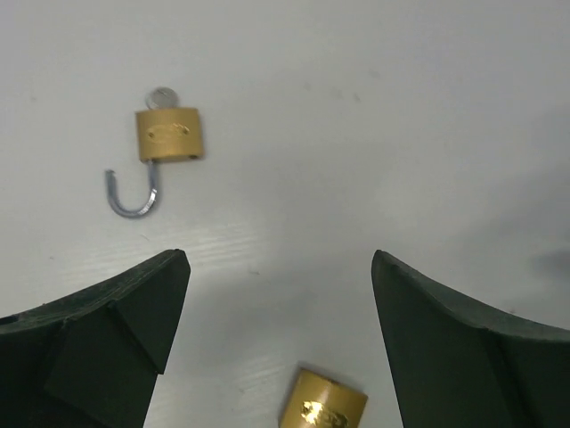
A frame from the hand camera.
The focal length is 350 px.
which way to nudge the arm for the rectangular brass padlock seen at (321,403), left or right
Tell me briefly. Looks like right.
